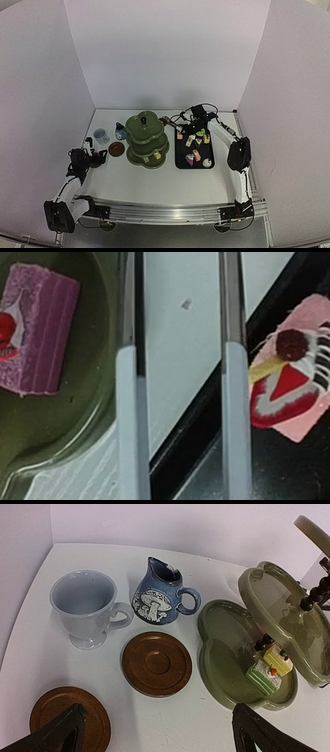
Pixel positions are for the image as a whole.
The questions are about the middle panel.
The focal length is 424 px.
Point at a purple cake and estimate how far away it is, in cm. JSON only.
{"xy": [35, 325], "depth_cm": 20.4}
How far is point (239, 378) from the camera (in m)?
0.08
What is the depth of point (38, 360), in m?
0.21
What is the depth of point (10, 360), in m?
0.20
